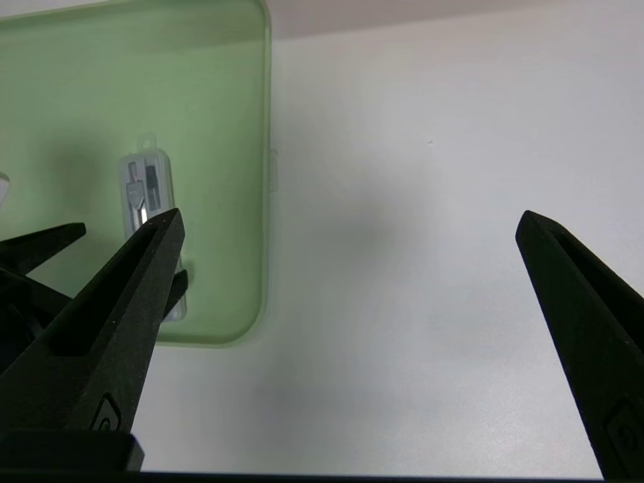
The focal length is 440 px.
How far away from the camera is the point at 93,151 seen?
342 millimetres

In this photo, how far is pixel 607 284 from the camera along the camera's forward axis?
8.6 cm

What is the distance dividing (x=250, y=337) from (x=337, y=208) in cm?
10.9

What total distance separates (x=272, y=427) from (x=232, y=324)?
0.246 feet

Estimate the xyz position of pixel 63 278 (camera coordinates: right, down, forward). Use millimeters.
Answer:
(-202, 29, 334)

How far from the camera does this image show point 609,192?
0.27 meters

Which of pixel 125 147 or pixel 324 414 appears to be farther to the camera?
pixel 125 147

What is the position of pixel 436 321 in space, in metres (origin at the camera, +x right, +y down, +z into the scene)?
(0.074, 0.052, 0.282)

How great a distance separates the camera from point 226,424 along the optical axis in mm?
299

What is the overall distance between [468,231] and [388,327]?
0.267 feet

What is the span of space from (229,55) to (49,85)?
0.16 m

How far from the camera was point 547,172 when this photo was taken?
0.28 meters

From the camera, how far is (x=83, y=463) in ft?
0.17

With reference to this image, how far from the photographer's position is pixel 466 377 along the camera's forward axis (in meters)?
0.28

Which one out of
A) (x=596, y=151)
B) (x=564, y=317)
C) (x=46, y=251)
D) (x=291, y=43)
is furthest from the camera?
(x=291, y=43)

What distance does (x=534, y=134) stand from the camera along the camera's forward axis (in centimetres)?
28.4

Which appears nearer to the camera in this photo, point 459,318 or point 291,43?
point 459,318

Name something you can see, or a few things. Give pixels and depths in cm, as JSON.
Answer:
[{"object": "bare bench", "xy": [448, 167], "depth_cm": 29.2}]
